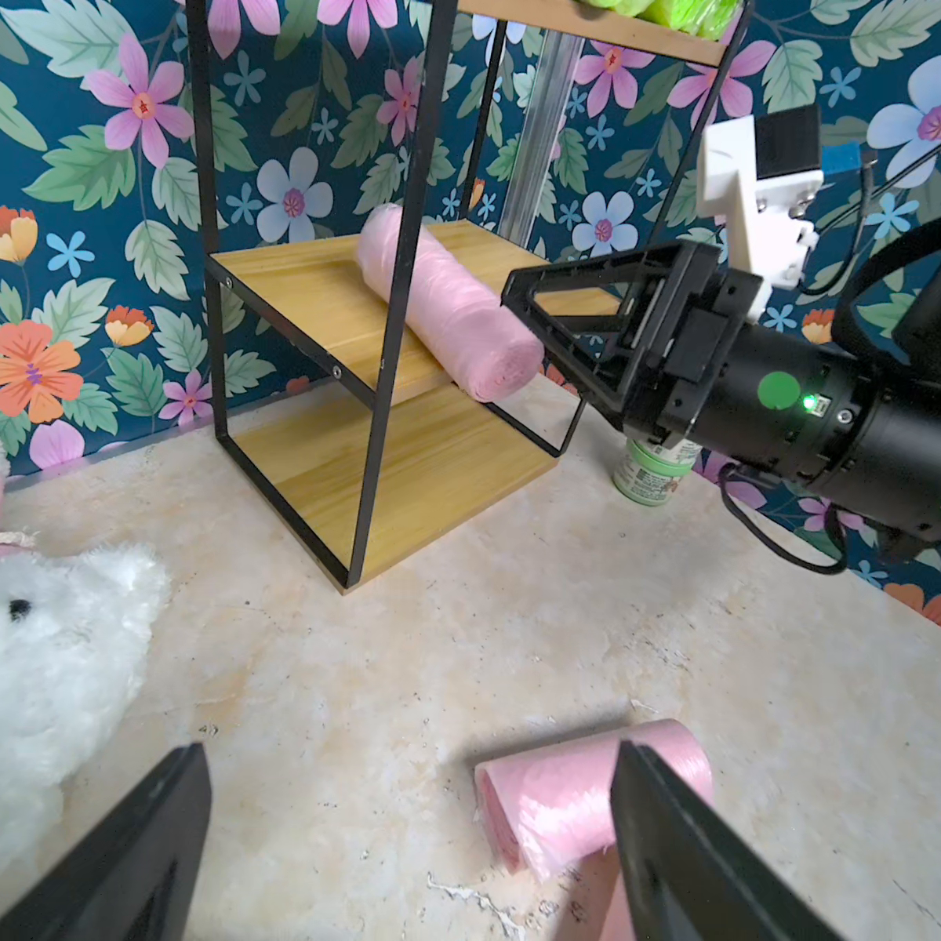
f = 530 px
**Considering only the image's vertical axis, to reach the pink roll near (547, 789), which way does the teal sticker need to move?**
down

**To end up at the pink roll, should the teal sticker be nudged left or right?**
left

**Is 2.8 inches of forward travel enough to carry the fingertips beyond the point where they line up with the pink roll? Reply YES or NO.**
NO

